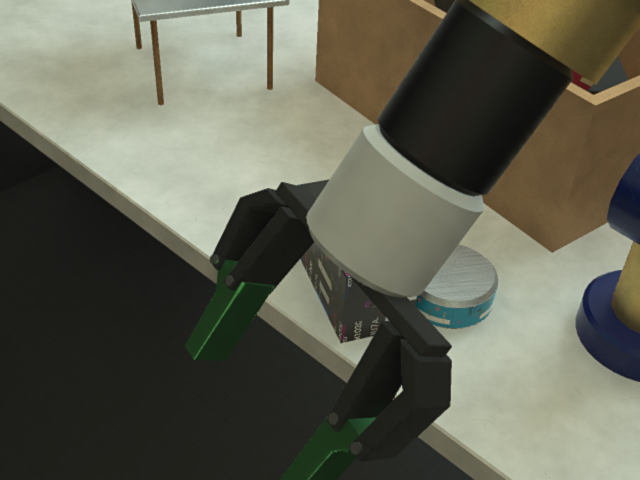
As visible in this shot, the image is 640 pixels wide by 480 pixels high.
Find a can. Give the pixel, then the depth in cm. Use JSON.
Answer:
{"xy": [460, 291], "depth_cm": 73.8}

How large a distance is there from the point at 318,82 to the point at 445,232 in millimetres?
789

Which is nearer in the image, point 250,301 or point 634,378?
point 250,301

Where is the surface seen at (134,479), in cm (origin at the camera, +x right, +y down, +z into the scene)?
(-34.7, 44.9, 157.5)

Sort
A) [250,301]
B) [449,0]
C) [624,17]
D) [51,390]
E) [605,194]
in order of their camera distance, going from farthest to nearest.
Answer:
1. [51,390]
2. [449,0]
3. [605,194]
4. [250,301]
5. [624,17]

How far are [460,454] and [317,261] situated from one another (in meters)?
0.209

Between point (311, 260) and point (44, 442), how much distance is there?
42.15 inches

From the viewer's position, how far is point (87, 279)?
1979mm

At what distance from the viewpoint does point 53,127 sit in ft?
3.180

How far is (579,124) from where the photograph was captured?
0.749 meters

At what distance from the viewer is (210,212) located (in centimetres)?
86.3

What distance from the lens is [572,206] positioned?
0.808 m

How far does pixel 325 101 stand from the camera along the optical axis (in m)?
1.038

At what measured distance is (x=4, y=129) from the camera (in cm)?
213.2

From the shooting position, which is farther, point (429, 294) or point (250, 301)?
point (429, 294)

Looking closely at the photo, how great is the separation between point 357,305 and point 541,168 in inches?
9.48

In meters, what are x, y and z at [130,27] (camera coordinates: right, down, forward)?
(-0.263, -0.295, 1.165)

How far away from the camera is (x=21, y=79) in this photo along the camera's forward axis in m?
1.047
